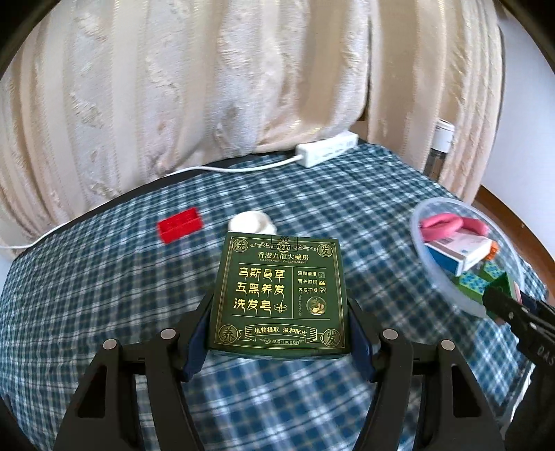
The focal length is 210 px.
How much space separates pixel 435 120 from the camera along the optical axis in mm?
410

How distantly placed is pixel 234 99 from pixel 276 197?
0.626ft

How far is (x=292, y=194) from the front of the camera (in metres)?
0.35

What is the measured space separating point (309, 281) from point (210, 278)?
163mm

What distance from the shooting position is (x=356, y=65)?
0.29 metres

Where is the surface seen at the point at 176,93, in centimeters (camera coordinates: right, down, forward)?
(-19.8, -27.4, 31.0)

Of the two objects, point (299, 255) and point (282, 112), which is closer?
point (299, 255)

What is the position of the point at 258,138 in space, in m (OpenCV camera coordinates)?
(-0.042, -0.200, 0.407)

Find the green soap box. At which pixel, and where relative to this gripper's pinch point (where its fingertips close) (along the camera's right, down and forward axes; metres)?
(281, 295), offset (0.001, -0.006, -0.032)

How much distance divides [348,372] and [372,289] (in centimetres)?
9.6

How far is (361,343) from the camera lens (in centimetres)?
7.4

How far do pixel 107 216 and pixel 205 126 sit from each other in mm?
277

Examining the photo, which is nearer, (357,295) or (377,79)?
(357,295)

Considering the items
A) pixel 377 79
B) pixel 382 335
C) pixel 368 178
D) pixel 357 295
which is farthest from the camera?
pixel 377 79

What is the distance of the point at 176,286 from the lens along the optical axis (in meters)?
0.23

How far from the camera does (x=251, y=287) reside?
10.0 cm

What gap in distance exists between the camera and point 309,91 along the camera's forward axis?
400mm

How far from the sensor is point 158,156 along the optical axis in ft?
1.25
